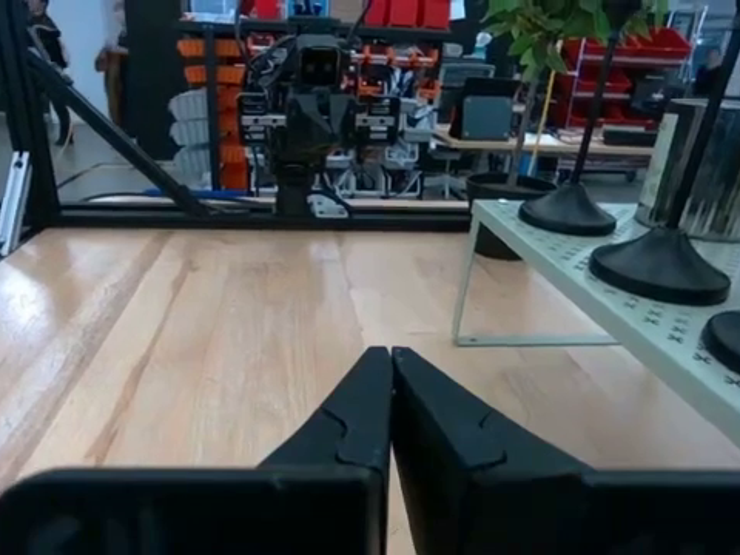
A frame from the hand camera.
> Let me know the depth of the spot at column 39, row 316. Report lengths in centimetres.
about 46.1 centimetres
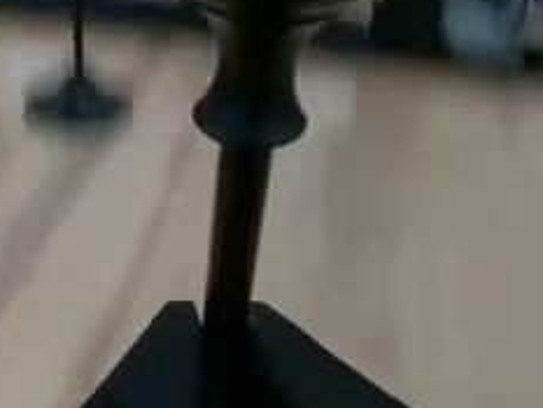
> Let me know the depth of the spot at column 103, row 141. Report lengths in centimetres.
about 43.0 centimetres
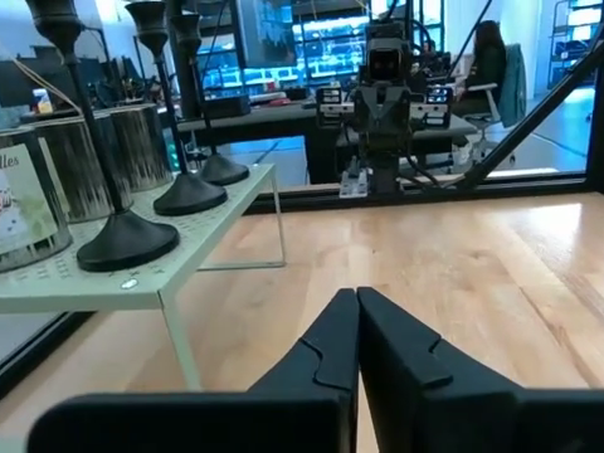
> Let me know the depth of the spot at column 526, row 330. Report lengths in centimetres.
about 36.6 centimetres
